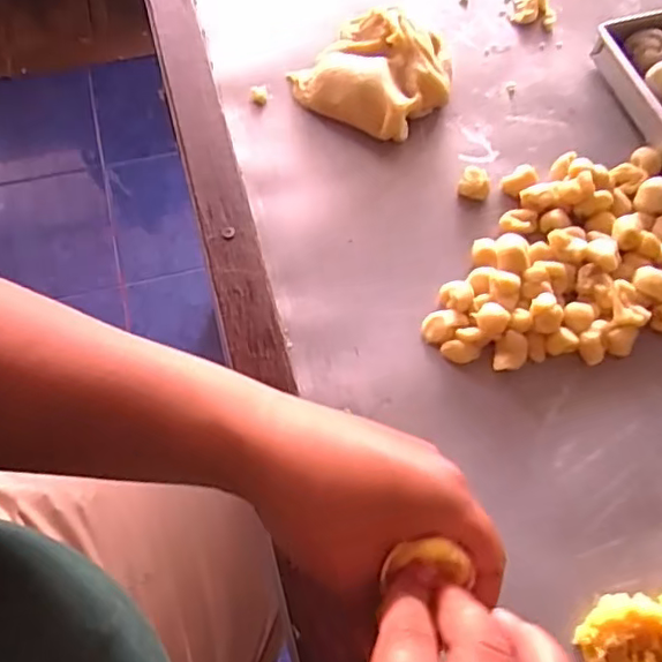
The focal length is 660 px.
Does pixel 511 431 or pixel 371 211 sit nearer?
pixel 511 431

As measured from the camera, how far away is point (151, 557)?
1.463 feet

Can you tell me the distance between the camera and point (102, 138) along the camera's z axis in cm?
137.7

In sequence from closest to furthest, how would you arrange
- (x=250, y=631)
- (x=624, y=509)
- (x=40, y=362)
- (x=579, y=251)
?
(x=40, y=362), (x=624, y=509), (x=579, y=251), (x=250, y=631)

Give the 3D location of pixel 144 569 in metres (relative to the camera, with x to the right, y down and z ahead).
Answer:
(-0.123, 0.157, 0.441)

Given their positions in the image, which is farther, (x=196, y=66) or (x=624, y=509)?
(x=196, y=66)

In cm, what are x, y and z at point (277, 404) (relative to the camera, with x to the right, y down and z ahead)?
(-2.3, 3.2, 29.0)

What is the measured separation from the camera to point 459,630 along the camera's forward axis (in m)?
0.26

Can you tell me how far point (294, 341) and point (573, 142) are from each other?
0.933 ft

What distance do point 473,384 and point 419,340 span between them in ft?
0.15

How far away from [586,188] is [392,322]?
0.17 m

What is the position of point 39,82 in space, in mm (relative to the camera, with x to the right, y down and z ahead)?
(-637, -545, 1440)

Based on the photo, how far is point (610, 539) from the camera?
39.6 cm

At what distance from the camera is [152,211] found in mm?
1470

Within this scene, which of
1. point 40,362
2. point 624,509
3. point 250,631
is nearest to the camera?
point 40,362

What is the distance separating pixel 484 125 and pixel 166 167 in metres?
1.01

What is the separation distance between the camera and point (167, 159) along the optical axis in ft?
4.54

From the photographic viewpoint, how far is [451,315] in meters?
0.45

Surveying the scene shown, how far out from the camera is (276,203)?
1.608 feet

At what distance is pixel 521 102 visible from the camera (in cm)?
54.5

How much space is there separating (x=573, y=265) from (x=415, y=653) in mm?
300

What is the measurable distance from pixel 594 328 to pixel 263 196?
25.1cm

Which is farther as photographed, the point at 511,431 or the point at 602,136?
the point at 602,136
